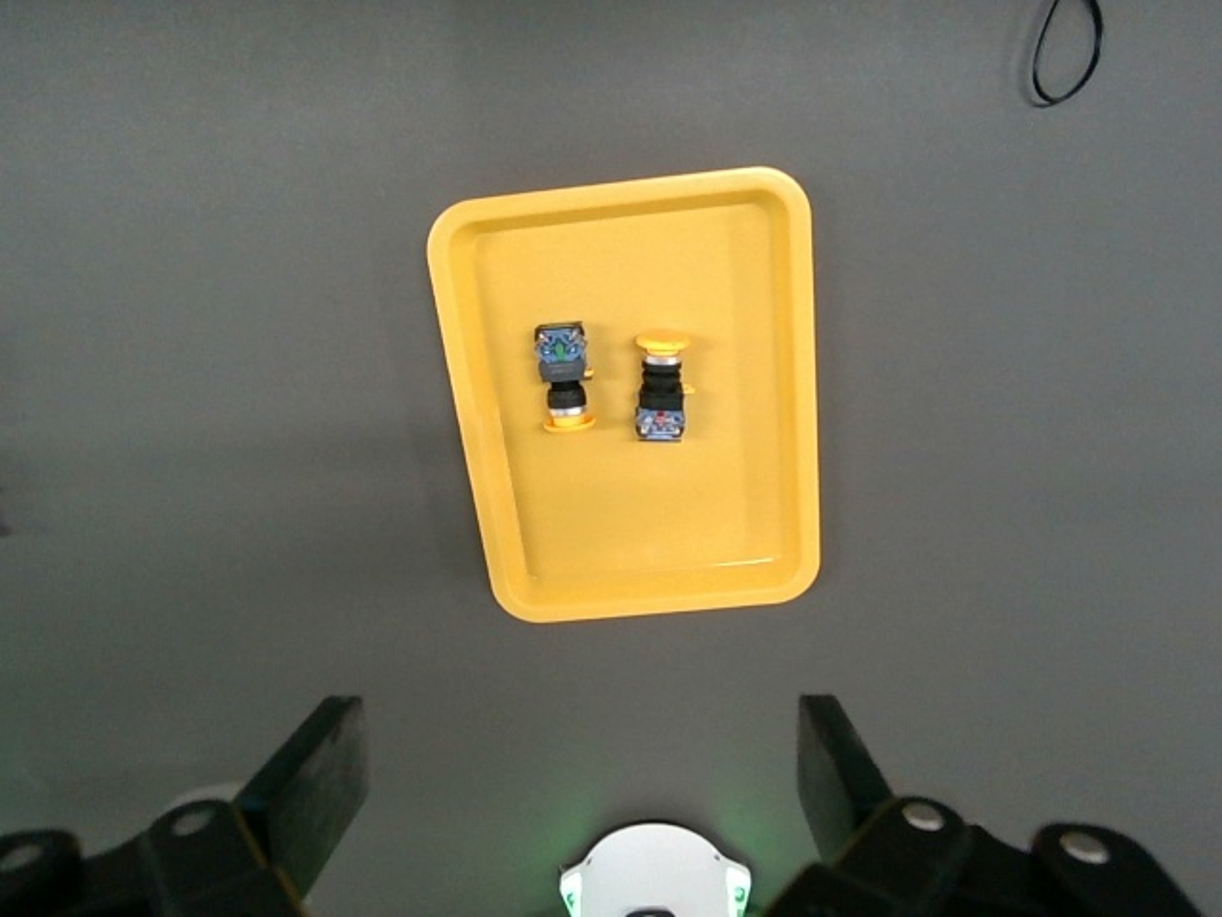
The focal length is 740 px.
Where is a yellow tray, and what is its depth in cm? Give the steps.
Location: (604, 524)
Edge pixels: (613, 185), (662, 612)
Apparent span = sqrt((662 - 613)**2 + (612 - 185)**2) = 430 px
Actual span ~ 33.3 cm
Distance from the camera = focal length * actual span / apparent span = 740 * 33.3 / 430 = 57.3 cm
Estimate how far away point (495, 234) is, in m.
0.535
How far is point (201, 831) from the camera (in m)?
0.105
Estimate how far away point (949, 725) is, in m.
0.665
